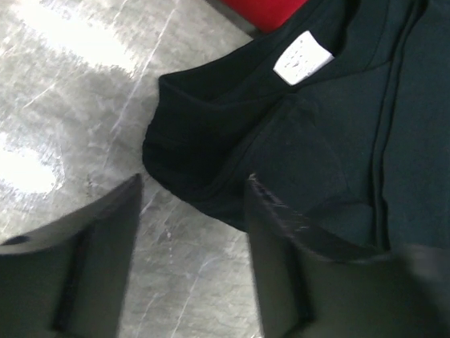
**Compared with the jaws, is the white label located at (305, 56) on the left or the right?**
right

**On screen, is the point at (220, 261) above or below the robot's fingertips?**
below

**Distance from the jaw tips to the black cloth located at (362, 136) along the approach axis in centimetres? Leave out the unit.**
5.4

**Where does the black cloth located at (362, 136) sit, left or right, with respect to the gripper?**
right

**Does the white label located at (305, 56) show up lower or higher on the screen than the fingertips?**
higher

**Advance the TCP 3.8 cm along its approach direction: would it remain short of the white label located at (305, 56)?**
yes

